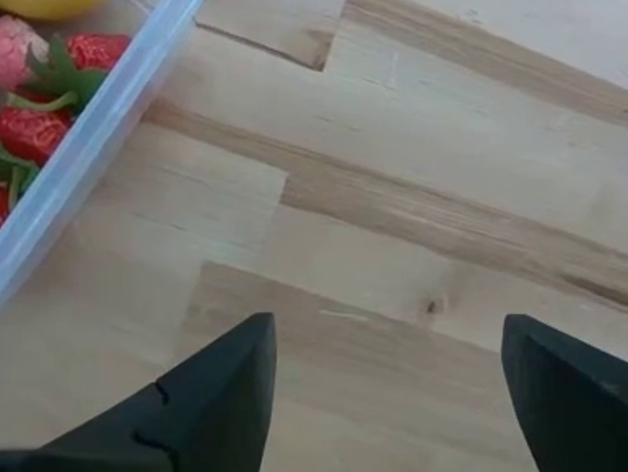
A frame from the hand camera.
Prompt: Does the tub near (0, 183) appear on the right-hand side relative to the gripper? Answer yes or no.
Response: No

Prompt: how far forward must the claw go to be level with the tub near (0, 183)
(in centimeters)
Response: Approximately 7.8 centimeters

